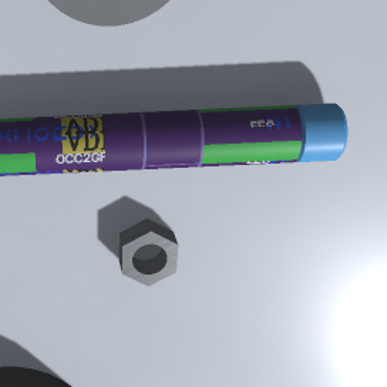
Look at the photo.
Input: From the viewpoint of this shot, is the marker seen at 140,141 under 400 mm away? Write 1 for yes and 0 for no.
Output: 1
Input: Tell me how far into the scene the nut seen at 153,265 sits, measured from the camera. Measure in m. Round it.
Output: 0.22 m
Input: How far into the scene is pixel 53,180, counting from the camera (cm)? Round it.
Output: 21 cm
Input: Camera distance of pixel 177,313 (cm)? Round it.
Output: 23 cm
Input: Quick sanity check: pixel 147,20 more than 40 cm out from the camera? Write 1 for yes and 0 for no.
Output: 0
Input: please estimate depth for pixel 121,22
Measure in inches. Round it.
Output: 7 in
